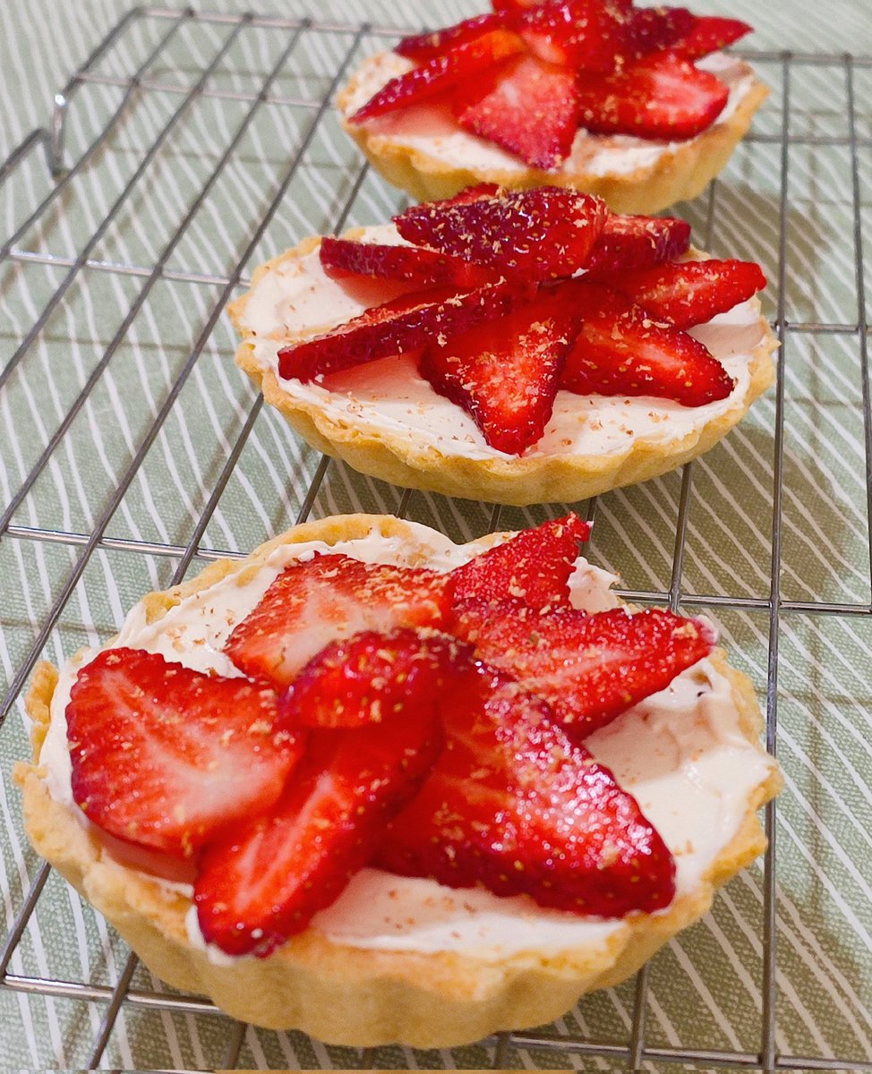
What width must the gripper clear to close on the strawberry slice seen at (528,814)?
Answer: 2.2 centimeters
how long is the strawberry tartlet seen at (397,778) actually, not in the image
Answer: 9.9 centimeters
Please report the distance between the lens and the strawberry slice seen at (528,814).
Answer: 24.0 centimeters
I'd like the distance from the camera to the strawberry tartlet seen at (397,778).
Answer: 23.7 centimeters
